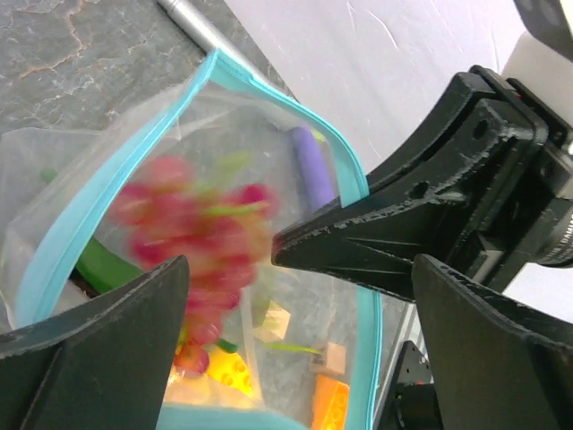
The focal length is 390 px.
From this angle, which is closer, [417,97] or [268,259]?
[268,259]

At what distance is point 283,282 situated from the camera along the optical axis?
0.464 m

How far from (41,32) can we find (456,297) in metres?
0.438

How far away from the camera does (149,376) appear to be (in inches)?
4.34

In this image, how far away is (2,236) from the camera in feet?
0.972

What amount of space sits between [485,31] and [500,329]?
0.546 metres

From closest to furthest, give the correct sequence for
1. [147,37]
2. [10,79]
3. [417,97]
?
[10,79] → [147,37] → [417,97]

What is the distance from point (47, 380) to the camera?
0.068 metres

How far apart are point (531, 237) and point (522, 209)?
1.2 cm

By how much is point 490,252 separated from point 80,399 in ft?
0.484

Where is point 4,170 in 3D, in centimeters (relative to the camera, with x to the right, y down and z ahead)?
(-22.1, -3.5, 31.4)

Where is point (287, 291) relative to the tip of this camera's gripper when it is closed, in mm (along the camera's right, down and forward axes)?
(-4, 72, 314)

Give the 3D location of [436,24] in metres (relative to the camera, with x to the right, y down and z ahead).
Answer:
(0.208, -0.263, 0.522)

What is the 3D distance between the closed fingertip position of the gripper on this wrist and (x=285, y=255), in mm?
41

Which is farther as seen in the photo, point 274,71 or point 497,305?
point 274,71

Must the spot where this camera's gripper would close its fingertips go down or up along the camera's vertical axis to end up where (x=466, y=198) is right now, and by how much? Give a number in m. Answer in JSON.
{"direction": "up", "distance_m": 0.026}

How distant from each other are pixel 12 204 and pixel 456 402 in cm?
33.5

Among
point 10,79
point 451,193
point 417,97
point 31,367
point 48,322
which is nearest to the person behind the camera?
point 31,367

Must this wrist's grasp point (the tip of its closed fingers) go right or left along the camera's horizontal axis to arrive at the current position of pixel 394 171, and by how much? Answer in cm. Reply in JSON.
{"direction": "right", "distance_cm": 4.4}

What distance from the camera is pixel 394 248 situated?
182 millimetres

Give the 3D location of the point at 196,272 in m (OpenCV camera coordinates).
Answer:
(-0.046, 0.030, 0.202)

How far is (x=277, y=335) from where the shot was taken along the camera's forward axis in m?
0.396

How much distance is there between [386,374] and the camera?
52.8 cm

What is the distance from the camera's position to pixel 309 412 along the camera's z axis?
1.369 feet

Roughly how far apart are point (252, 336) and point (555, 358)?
36.5cm

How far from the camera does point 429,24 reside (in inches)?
20.71

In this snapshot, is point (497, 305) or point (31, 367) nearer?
point (31, 367)
